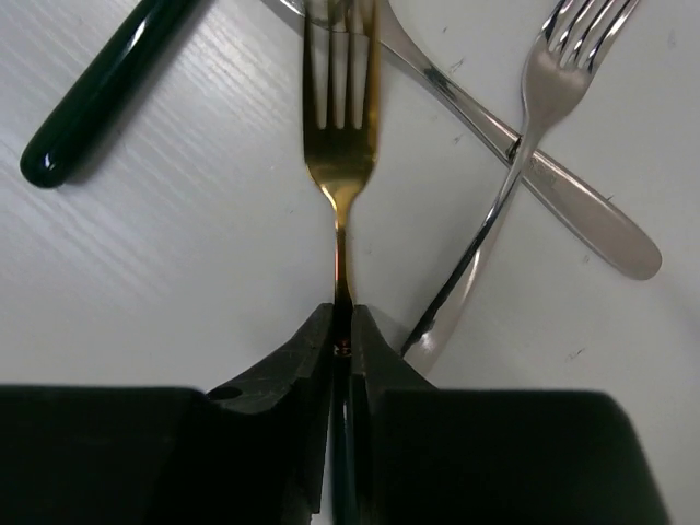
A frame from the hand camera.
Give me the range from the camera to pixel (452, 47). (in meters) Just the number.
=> 0.133
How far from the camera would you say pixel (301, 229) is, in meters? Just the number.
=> 0.143
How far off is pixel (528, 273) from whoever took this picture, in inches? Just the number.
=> 6.0
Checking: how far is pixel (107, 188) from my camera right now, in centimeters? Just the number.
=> 13.5
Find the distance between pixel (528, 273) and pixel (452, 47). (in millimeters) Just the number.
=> 80
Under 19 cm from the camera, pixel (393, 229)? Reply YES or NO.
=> YES
